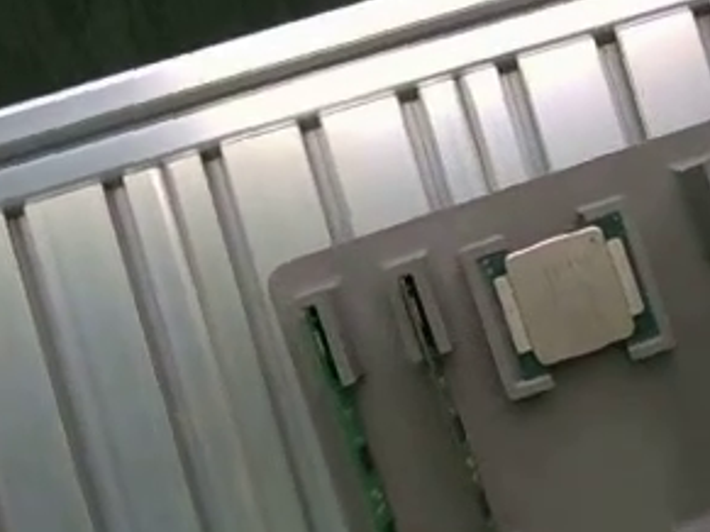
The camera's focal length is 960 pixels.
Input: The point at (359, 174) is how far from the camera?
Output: 37.3 cm
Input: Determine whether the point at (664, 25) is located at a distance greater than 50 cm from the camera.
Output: No
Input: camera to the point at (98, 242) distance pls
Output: 38.6 cm
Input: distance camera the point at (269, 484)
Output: 37.9 cm
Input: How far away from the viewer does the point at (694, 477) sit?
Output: 35.2 cm
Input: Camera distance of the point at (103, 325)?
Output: 38.6 cm
